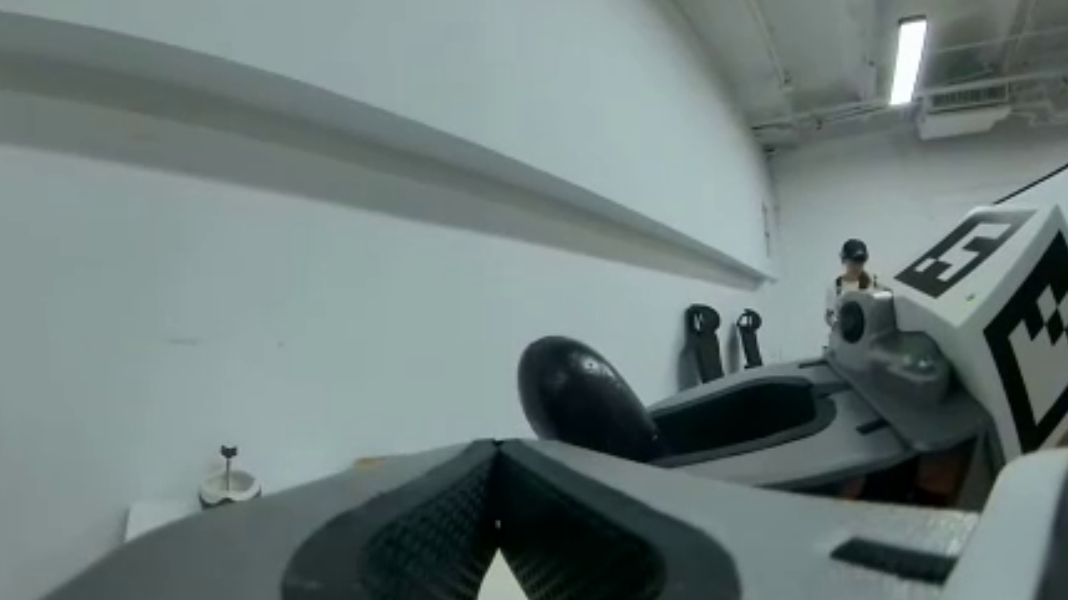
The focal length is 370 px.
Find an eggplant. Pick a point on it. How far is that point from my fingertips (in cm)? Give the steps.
Where the fingertips would meet: at (515, 429), depth ≈ 11.0 cm
Eggplant: at (583, 392), depth ≈ 13.5 cm
Forward = object depth - fingertip depth = 13.5 - 11.0 = 2.5 cm
Right of the fingertips ≈ 2.8 cm
Down from the fingertips ≈ -0.2 cm
Straight-line distance = √(forward² + right² + down²) = √(2.5² + 2.8² + (-0.2)²) = 3.8 cm
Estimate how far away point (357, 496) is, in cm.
7.4
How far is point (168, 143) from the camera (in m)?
0.55
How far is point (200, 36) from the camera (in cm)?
46.7
